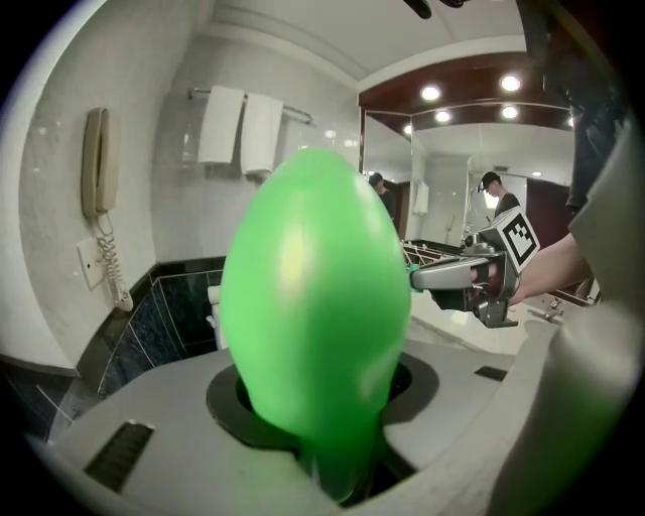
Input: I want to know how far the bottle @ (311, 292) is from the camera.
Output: It's about 4.8 centimeters away.
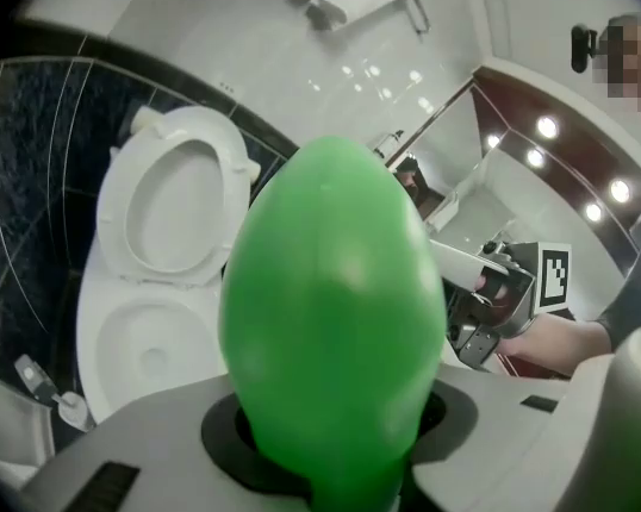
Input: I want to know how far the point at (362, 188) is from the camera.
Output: It's about 6.0 centimeters away.
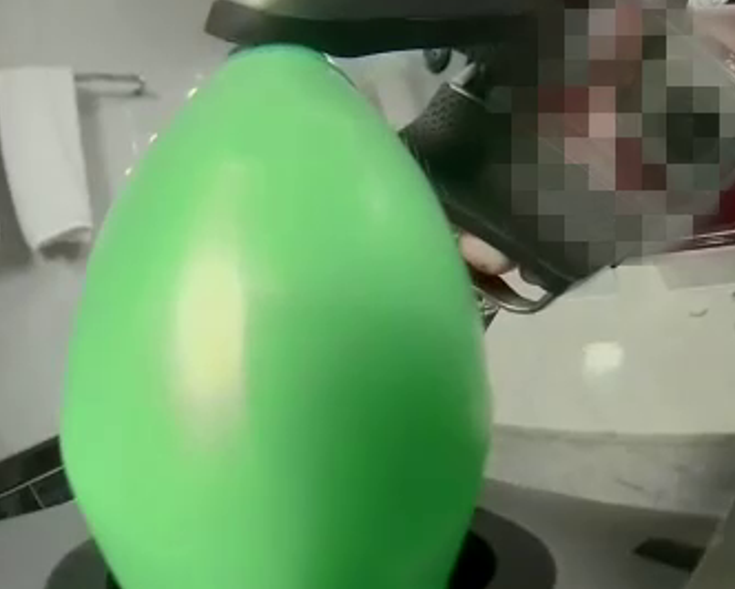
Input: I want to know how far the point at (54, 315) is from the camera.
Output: It's about 48.2 centimeters away.
